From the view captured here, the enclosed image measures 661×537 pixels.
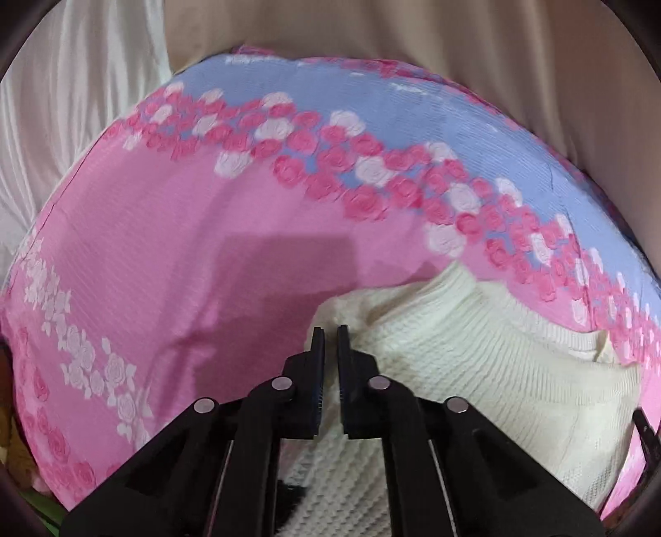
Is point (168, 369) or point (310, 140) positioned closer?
point (168, 369)

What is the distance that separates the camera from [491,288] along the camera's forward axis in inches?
6.65

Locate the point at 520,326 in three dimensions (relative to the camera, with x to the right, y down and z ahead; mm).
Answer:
(154, 46, 159)

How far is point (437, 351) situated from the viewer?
139 mm

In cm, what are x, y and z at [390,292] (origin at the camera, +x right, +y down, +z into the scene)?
(3.7, 1.4, 15.0)

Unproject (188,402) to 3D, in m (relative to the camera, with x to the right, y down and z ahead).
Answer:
(-0.089, 0.084, 0.126)

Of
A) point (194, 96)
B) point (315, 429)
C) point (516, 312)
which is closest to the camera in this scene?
point (315, 429)

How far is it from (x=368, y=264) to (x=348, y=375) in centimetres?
10.2

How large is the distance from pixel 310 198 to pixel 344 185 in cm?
3.1

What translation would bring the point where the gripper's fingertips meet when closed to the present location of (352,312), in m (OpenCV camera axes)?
(0.013, -0.011, 0.007)

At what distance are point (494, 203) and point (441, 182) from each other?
0.063m

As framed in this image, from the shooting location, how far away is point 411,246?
182mm

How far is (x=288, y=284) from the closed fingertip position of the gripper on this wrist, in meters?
0.049

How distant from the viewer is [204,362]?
13.8 centimetres

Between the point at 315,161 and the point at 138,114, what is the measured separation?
0.989 ft

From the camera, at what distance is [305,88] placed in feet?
0.840

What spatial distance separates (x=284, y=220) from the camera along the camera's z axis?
0.181 metres

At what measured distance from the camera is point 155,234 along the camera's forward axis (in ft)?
0.560

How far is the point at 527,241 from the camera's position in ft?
0.651

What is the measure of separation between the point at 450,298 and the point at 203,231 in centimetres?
18.1

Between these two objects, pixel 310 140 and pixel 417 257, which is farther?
pixel 310 140

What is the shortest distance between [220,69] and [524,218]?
1.526ft

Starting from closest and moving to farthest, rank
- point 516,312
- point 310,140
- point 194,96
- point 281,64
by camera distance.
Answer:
point 516,312 < point 310,140 < point 194,96 < point 281,64

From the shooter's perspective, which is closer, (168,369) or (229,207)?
(168,369)

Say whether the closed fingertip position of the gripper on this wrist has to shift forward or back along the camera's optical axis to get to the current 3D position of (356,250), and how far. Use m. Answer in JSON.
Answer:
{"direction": "forward", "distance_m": 0.047}

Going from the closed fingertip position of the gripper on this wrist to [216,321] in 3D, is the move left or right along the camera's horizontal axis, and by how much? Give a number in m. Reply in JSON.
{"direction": "left", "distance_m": 0.071}

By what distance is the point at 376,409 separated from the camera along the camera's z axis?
0.069 m
